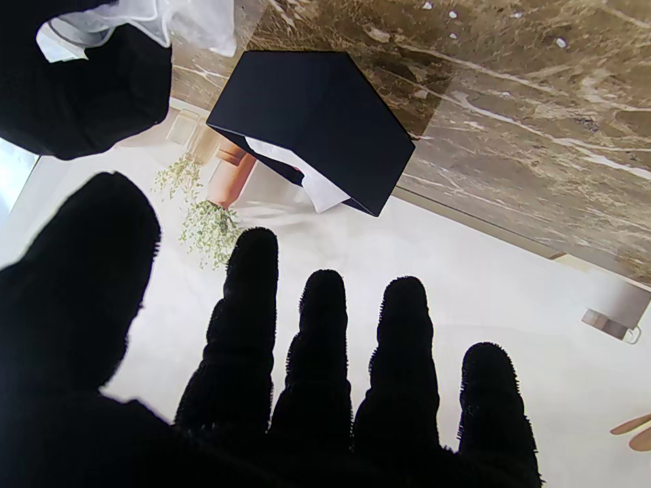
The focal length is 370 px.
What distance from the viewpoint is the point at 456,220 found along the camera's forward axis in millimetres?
579

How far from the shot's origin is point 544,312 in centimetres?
52.1

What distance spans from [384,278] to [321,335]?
0.50 m

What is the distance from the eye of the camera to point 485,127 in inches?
10.26

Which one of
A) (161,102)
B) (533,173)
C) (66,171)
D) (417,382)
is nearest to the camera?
(417,382)

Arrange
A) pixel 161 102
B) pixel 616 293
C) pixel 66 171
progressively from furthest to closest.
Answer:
pixel 66 171
pixel 616 293
pixel 161 102

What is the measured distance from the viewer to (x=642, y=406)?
0.46m

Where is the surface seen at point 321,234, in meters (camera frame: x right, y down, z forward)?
(-0.008, -0.017, 0.653)

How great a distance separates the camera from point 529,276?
53.6 cm

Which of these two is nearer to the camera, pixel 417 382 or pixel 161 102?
pixel 417 382

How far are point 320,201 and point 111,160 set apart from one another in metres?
0.77

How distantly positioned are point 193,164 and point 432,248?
517mm

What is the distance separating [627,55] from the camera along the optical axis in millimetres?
155

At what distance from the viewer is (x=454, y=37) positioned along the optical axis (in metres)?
0.19

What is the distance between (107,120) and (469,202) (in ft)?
1.25

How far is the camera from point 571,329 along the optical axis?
50.6 cm

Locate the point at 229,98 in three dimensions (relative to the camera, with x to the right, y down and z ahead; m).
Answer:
(-0.082, -0.123, 0.309)

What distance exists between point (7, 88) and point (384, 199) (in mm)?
276

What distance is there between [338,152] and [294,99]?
0.05 m

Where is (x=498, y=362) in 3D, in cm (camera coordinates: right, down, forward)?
(5.5, 3.8, 12.4)

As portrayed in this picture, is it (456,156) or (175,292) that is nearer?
(456,156)

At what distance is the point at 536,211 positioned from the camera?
36.8cm
